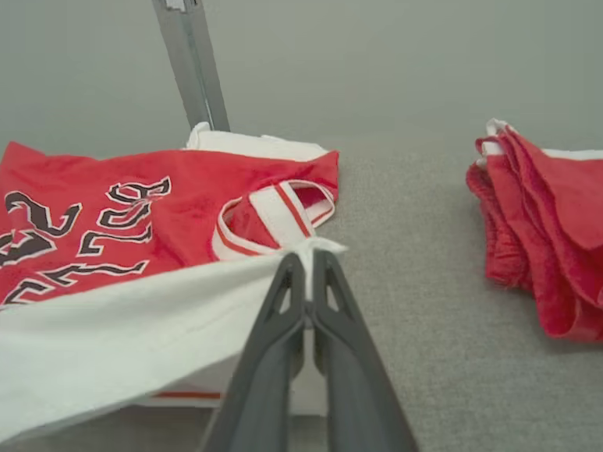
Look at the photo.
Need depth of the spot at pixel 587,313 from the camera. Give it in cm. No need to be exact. 17 cm.
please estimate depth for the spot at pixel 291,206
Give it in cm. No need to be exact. 23 cm.
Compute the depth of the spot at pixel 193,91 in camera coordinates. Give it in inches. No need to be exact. 27 in.
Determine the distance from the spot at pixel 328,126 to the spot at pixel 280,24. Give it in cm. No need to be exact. 19 cm.
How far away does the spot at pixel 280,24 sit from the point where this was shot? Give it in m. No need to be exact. 0.62 m.
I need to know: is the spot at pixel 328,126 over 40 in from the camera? No.
